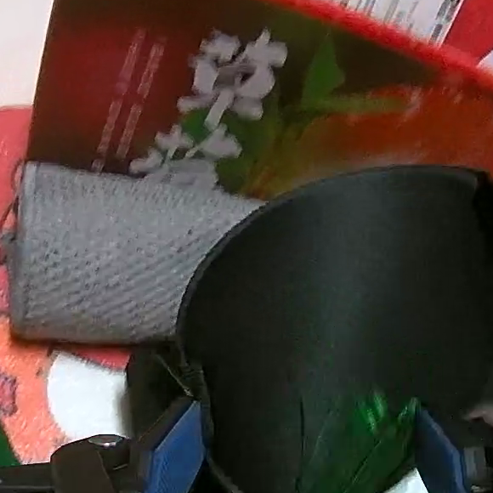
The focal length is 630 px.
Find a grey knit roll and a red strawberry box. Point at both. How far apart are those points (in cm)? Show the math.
Grey knit roll: at (104, 253), depth ~ 20.0 cm
Red strawberry box: at (274, 12), depth ~ 17.5 cm
Gap in the image plane ~ 9.1 cm
Depth gap = 20.0 - 17.5 = 2.5 cm
Total distance = sqrt(gap in the image plane**2 + depth gap**2) = sqrt(9.1**2 + 2.5**2) = 9.4 cm
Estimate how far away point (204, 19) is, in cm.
17.6
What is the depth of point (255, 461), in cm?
15.3
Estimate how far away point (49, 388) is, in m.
0.21
